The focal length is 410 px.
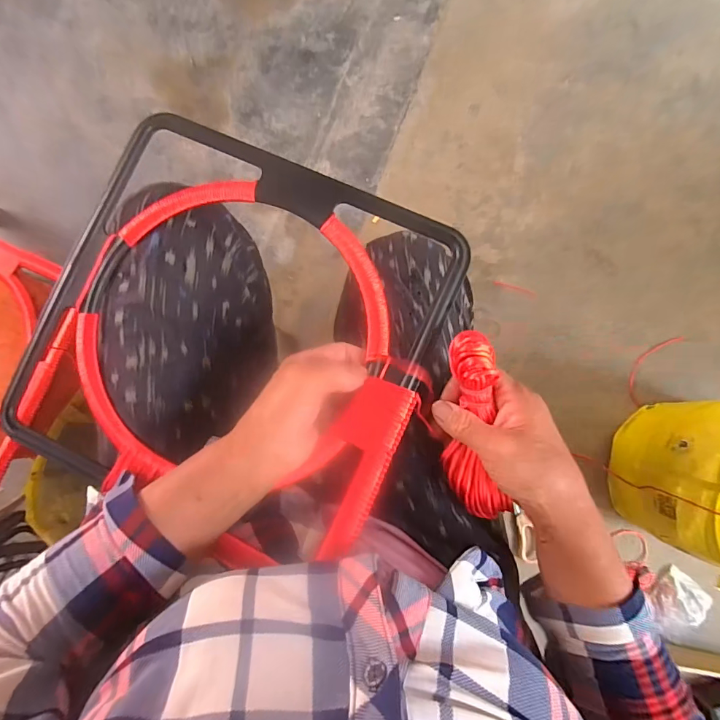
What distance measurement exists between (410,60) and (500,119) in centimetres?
22.5

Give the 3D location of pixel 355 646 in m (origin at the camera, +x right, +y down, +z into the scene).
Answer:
(-0.003, 0.162, 0.232)

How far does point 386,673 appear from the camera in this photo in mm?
215

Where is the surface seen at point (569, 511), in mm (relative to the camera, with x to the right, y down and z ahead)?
(148, 108, 298)

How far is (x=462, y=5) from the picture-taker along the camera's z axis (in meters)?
0.831

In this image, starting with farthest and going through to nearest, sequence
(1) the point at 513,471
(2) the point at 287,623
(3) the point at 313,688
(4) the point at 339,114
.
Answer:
(4) the point at 339,114, (1) the point at 513,471, (2) the point at 287,623, (3) the point at 313,688

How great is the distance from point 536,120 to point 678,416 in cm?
58.9

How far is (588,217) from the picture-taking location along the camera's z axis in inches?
30.81

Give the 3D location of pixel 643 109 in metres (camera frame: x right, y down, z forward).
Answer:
(0.530, -0.471, 0.786)

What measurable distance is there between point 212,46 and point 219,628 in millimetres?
1097

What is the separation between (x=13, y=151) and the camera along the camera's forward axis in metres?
0.881

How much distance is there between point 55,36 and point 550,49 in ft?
3.509

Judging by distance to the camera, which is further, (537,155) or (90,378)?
(537,155)

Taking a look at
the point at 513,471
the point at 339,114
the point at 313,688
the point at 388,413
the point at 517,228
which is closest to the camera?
the point at 313,688

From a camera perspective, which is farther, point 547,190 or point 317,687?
point 547,190

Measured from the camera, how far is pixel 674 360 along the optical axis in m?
0.740

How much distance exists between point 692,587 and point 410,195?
0.829 metres

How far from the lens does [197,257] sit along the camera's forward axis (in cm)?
36.6

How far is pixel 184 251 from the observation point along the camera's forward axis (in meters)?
0.360

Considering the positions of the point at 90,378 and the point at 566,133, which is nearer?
the point at 90,378

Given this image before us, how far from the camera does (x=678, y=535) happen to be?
0.570m

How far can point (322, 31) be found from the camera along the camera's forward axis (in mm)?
895

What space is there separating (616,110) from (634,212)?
0.199 m
